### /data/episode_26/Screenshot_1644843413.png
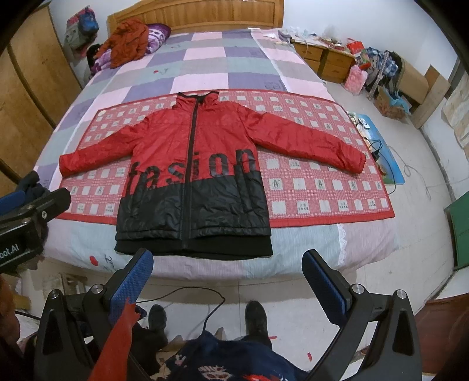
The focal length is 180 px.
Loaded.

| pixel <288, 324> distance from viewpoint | 32.3 inches. |
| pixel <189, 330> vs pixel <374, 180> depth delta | 9.0 inches. |
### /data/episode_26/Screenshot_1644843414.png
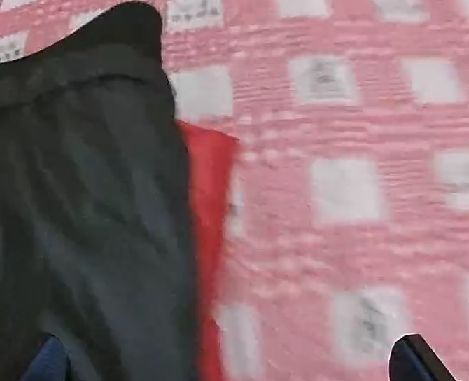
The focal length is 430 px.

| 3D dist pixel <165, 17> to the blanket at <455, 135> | 8.2 inches. |
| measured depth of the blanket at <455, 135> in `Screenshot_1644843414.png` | 9.3 inches. |
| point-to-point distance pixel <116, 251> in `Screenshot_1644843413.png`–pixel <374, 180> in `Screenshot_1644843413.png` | 39.7 inches. |
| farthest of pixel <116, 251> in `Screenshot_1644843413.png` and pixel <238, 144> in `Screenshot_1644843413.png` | Pixel <238, 144> in `Screenshot_1644843413.png`. |
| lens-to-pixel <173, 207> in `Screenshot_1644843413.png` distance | 19.7 inches. |
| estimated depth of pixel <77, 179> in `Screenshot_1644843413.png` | 22.9 inches. |
